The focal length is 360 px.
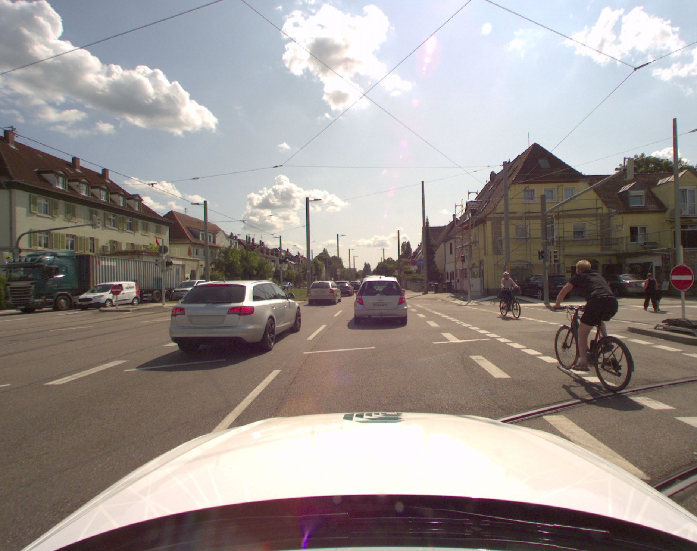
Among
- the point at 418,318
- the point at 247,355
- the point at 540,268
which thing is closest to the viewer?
the point at 247,355

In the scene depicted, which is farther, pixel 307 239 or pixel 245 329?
pixel 307 239

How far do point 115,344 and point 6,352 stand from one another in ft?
7.33

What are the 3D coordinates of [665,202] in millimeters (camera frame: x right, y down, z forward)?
(25125, -5651, 27193)

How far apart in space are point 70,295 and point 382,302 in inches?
925

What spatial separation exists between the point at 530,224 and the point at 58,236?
1668 inches

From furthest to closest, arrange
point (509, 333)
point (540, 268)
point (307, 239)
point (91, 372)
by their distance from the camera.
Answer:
point (307, 239) > point (540, 268) > point (509, 333) > point (91, 372)

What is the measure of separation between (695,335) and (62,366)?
486 inches

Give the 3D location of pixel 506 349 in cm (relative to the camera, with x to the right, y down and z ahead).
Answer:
(321, 147, 711)

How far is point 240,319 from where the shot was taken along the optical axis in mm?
6472

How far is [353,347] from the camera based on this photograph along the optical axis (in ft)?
24.6

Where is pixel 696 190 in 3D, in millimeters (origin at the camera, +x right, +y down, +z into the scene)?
(27301, -6584, 26825)

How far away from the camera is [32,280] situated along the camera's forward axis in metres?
22.8

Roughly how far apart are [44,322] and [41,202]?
2580 centimetres

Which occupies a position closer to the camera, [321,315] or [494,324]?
[494,324]

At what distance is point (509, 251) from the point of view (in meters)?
28.2

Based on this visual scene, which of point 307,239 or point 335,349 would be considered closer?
point 335,349

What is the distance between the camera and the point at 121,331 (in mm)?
11531

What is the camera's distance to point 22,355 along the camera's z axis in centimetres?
800

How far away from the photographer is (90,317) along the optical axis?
17.5m

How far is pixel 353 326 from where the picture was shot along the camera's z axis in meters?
11.2

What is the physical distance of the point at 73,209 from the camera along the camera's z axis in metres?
37.5

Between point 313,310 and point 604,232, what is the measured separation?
2441cm
